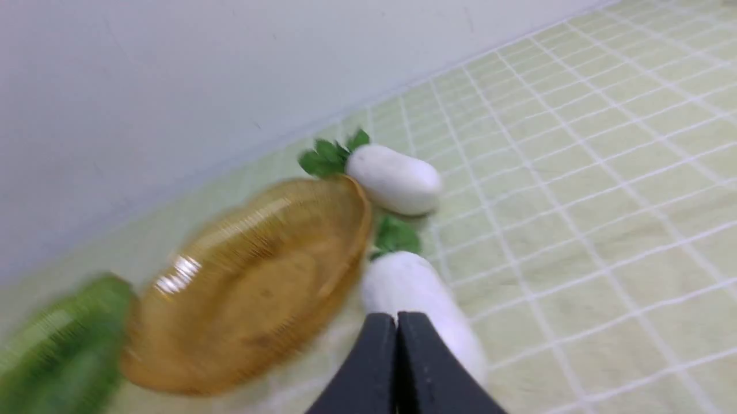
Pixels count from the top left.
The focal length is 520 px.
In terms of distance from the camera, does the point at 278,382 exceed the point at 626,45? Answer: No.
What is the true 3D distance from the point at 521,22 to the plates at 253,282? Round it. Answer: Roughly 51 centimetres.
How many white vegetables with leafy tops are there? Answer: There are two white vegetables with leafy tops.
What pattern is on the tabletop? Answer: A grid of pale lines
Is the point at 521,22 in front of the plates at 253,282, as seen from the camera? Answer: No.
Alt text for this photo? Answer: A brown dish and toy-like vegetables sit on a pale tiled surface, with a dark gripper at the bottom edge.
